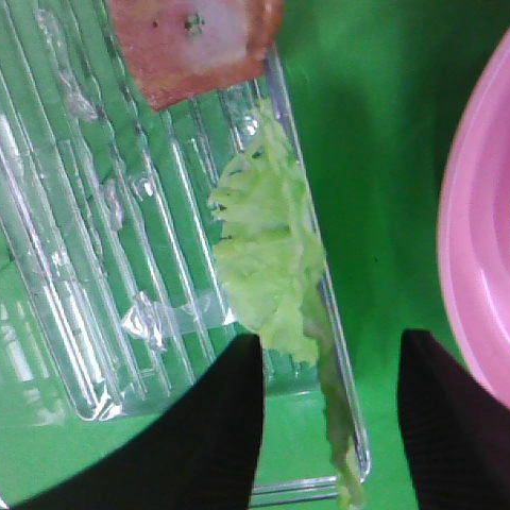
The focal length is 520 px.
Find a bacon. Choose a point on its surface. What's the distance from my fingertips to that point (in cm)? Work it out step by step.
Where the fingertips would meet: pixel (326, 369), depth: about 12.1 cm
Bacon: pixel (186, 48), depth: about 17.4 cm
Forward = object depth - fingertip depth = 17.4 - 12.1 = 5.3 cm
Right of the fingertips: about -4.6 cm
Down from the fingertips: about -9.2 cm
Straight-line distance = sqrt(forward^2 + right^2 + down^2) = sqrt(5.3^2 + (-4.6)^2 + (-9.2)^2) = 11.6 cm
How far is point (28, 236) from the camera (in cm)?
20.1
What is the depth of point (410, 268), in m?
0.193
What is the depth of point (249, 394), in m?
0.102
